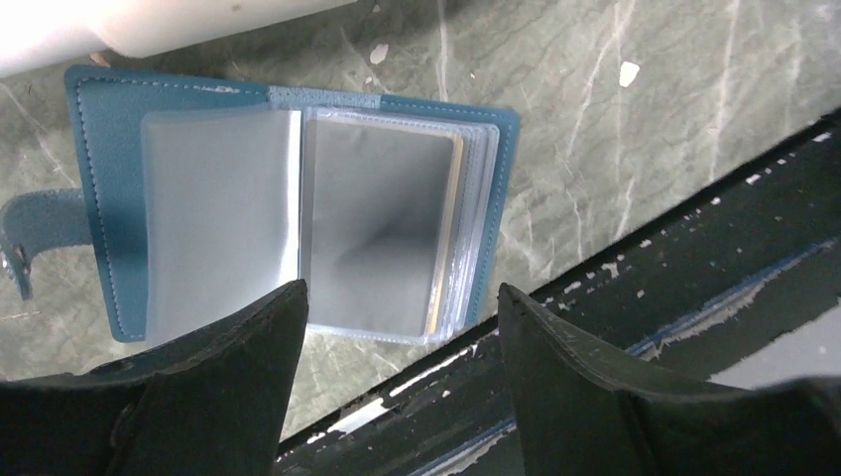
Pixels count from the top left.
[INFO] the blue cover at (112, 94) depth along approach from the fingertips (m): 0.039
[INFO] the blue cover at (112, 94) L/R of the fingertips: left
